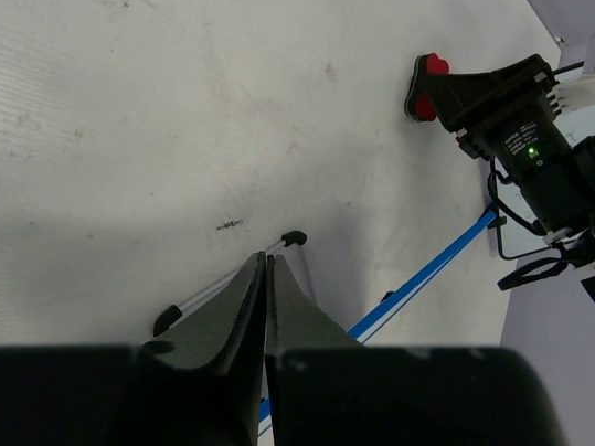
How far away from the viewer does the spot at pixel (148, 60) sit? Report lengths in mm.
273 millimetres, roughly.
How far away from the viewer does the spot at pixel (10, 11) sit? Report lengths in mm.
217 millimetres, roughly.
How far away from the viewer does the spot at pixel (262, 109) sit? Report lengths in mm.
346 millimetres, roughly.
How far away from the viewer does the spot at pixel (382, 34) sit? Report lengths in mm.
438 millimetres, roughly.
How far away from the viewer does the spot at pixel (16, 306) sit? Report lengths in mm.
244 millimetres, roughly.
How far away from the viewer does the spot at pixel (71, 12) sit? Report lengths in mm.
237 millimetres, roughly.
